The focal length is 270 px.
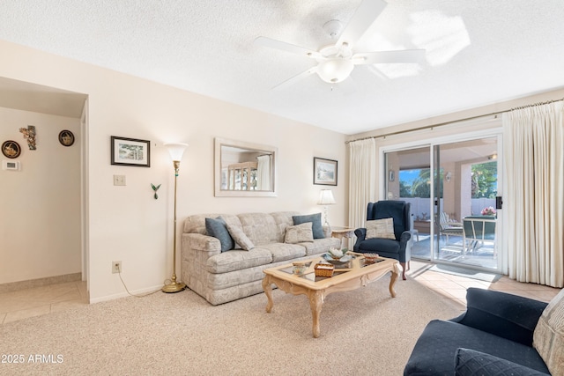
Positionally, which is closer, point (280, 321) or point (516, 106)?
point (280, 321)

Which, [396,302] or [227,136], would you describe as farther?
[227,136]

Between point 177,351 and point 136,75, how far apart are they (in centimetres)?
288

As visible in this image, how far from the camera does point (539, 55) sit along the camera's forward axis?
260 centimetres

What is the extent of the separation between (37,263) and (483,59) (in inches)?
222

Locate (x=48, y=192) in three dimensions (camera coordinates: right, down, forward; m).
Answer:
(-3.03, 0.06, 3.46)

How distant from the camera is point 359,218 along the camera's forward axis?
5.43 meters

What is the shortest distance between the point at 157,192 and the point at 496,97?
4.69m

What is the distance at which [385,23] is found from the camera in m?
2.10

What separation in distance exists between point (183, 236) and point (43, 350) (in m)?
1.60

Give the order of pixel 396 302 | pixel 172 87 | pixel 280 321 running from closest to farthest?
pixel 280 321
pixel 396 302
pixel 172 87

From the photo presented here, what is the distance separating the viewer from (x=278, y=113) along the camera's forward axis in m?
4.42

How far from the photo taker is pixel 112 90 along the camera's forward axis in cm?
294

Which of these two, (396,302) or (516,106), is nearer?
(396,302)

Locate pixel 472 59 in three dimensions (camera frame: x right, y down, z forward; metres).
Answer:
(1.91, -1.29, 2.67)

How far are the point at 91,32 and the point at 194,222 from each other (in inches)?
83.8

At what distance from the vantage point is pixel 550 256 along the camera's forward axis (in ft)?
11.0

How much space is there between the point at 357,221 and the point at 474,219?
1.96 metres

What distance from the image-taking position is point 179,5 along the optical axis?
6.43 ft

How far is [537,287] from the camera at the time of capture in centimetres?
333

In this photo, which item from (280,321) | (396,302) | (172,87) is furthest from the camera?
(172,87)

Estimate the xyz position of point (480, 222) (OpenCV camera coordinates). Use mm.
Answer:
(3095, 535, 4156)

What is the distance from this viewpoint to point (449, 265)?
4.39 metres
